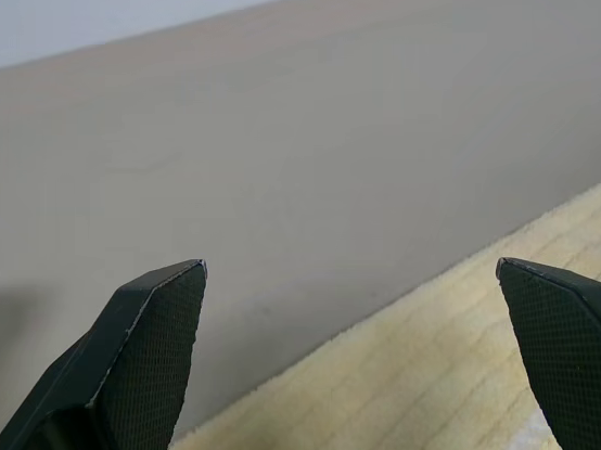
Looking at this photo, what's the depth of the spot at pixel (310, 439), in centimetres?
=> 14.9 cm
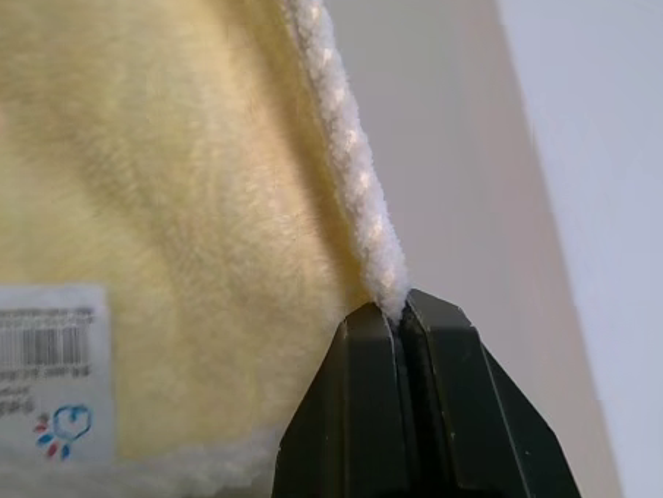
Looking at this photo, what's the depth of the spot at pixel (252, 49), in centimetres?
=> 10.6 cm
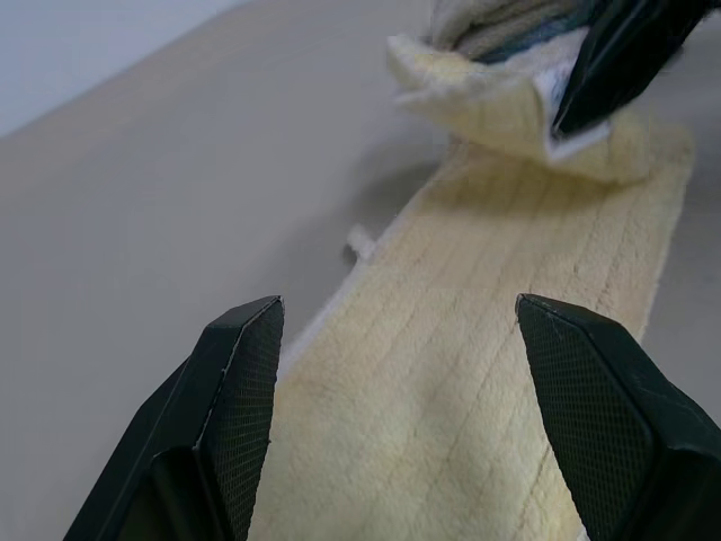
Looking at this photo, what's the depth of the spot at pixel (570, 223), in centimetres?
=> 19.1 cm
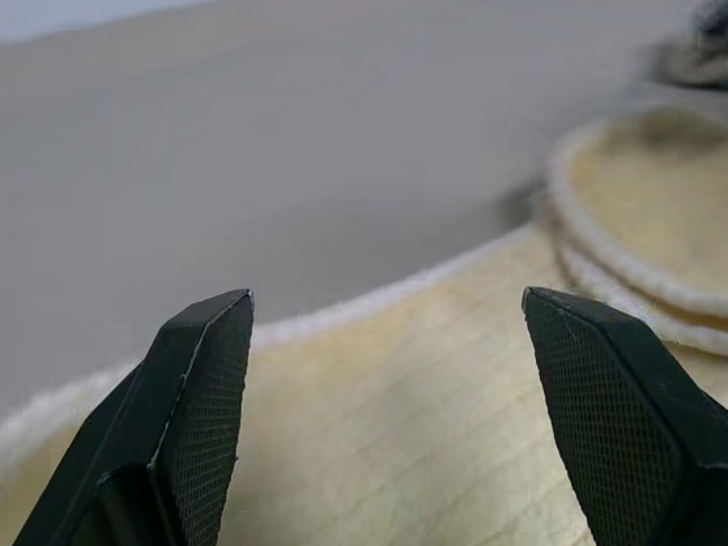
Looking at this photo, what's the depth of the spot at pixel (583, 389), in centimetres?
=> 8.2 cm
